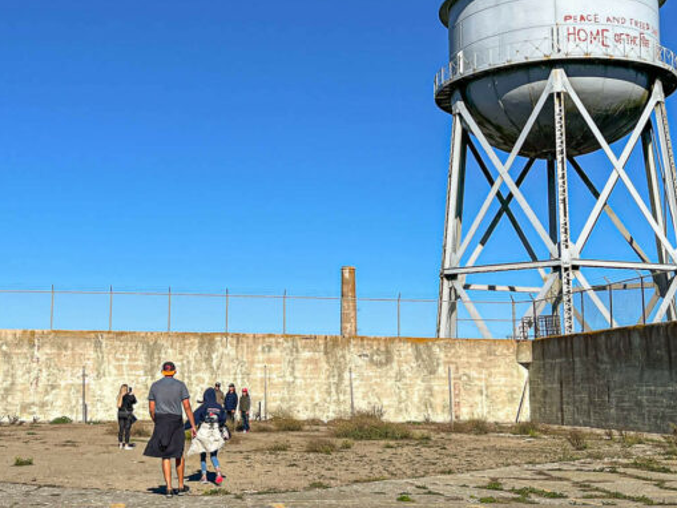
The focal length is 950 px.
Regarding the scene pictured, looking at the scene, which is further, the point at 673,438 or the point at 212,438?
the point at 673,438

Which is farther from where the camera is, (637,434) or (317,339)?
(317,339)

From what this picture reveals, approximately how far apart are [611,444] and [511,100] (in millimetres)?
12903

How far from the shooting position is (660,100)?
3453 cm

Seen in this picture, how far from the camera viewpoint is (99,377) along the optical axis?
35.0 metres

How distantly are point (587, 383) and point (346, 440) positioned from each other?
34.8 ft

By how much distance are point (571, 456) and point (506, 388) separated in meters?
16.0

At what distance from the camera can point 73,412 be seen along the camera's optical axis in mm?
34570

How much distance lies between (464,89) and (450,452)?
54.2 feet

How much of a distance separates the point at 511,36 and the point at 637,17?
14.0 feet

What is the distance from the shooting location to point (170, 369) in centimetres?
1373

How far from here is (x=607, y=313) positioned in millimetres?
34622

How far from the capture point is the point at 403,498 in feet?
44.5

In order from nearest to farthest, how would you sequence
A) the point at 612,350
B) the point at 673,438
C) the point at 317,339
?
the point at 673,438 < the point at 612,350 < the point at 317,339

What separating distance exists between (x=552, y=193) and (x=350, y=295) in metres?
8.70

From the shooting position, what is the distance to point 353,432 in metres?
29.8

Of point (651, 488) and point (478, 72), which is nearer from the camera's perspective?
point (651, 488)

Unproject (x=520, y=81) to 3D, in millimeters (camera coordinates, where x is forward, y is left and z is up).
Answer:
(33475, -6209, 5952)

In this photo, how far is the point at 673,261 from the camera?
3299 centimetres

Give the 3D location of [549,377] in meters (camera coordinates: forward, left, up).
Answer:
(36.29, -7.72, -4.53)

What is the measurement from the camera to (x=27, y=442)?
2565cm

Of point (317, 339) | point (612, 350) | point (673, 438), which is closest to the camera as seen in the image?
point (673, 438)

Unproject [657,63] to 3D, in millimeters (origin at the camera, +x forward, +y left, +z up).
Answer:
(33801, -10840, 6563)
